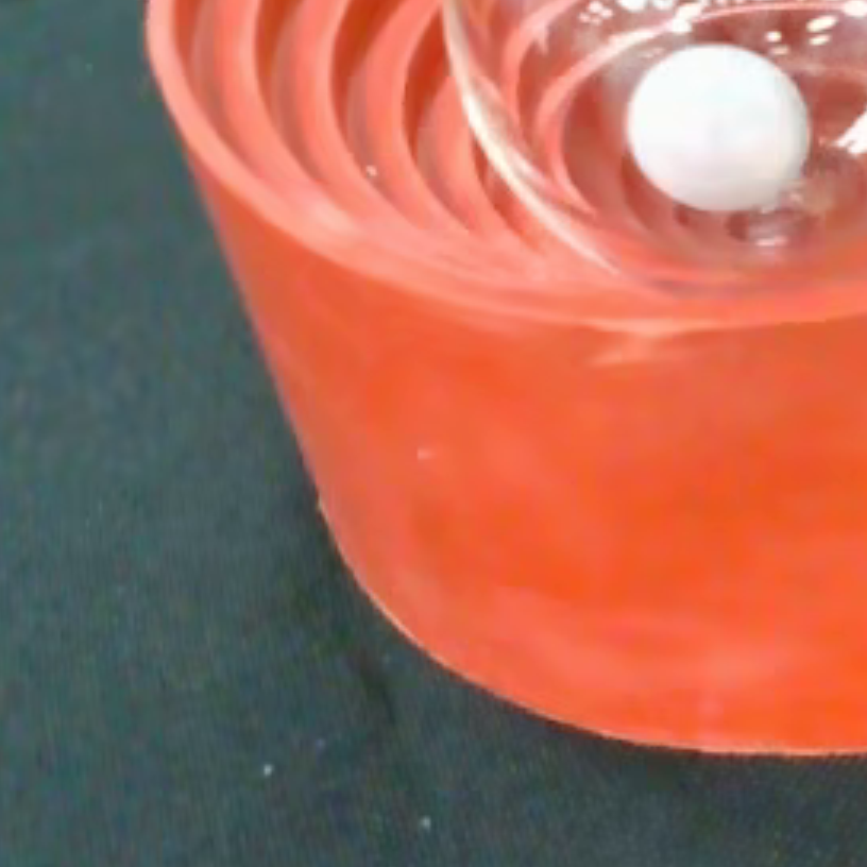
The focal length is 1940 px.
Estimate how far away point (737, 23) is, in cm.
14.4
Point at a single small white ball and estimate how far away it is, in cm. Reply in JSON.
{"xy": [721, 132], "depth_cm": 14.1}
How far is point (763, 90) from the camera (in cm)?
14.2
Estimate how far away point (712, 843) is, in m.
0.151
